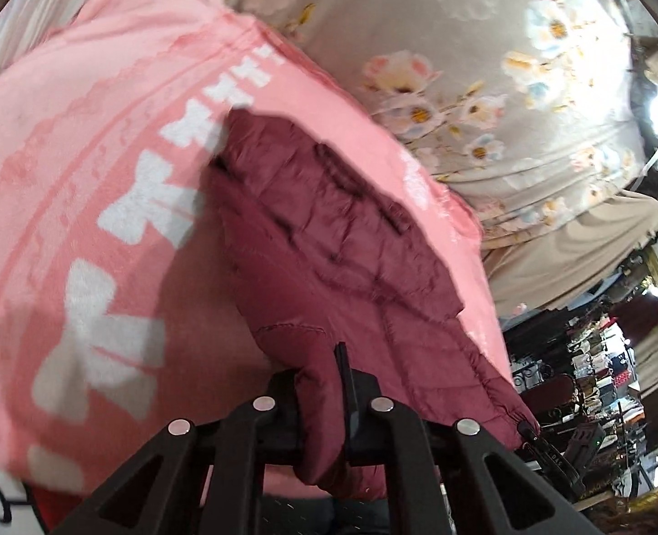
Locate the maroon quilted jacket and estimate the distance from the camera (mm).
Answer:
(338, 237), 305 millimetres
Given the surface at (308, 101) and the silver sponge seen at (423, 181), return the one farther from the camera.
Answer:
Silver sponge not visible
